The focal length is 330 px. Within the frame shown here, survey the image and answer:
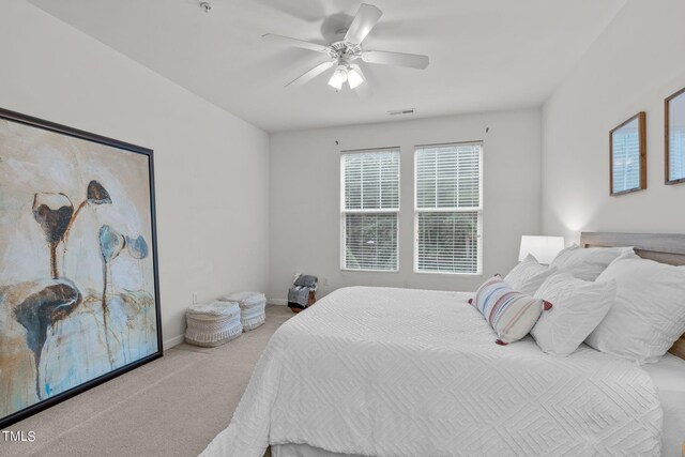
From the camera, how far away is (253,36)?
2502mm

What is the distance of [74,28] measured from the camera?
7.93 ft

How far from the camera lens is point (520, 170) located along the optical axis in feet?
13.4

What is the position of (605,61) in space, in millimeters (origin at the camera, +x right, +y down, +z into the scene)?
(1919, -1219, 2404)

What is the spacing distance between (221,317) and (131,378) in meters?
0.90

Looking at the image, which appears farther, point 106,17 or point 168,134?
point 168,134

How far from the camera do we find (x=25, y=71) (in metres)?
2.15

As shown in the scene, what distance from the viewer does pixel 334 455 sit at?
5.20 feet

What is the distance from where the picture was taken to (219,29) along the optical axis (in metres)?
2.42

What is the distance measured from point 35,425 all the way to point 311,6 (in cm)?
315

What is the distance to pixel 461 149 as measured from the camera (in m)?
4.31

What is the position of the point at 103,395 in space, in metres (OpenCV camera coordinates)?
(-1.73, 1.21, 2.38)

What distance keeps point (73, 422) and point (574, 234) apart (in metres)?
4.07

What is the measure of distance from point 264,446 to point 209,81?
318 cm

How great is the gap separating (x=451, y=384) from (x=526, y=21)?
8.11 feet

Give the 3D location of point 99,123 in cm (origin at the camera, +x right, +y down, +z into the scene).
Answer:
(-194, -84, 263)

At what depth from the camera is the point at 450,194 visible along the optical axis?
4.38 metres

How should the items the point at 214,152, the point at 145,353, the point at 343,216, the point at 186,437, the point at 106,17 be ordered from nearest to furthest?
the point at 186,437, the point at 106,17, the point at 145,353, the point at 214,152, the point at 343,216

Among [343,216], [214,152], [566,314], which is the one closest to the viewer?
[566,314]

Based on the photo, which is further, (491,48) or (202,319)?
(202,319)

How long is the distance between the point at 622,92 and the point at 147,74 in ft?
12.4

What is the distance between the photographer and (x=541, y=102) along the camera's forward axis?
12.6ft

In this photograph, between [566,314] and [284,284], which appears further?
[284,284]
